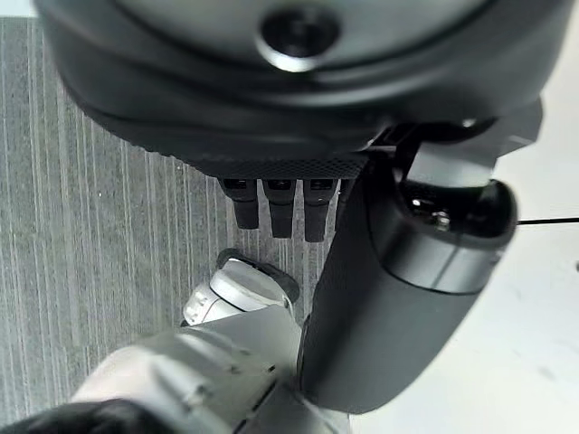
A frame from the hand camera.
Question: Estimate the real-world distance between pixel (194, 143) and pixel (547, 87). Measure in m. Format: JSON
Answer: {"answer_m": 0.268}

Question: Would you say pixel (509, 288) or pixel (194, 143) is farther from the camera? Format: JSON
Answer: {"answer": "pixel (509, 288)"}

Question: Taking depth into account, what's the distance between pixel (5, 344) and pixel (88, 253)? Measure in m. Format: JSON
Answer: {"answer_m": 0.231}

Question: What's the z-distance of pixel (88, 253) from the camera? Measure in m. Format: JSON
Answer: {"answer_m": 0.514}

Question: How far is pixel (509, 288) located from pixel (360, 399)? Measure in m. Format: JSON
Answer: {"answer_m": 0.205}

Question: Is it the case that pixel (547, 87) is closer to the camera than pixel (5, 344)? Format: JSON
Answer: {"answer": true}

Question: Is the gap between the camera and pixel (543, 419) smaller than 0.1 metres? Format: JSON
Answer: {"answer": false}

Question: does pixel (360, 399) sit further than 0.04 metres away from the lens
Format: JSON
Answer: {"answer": true}

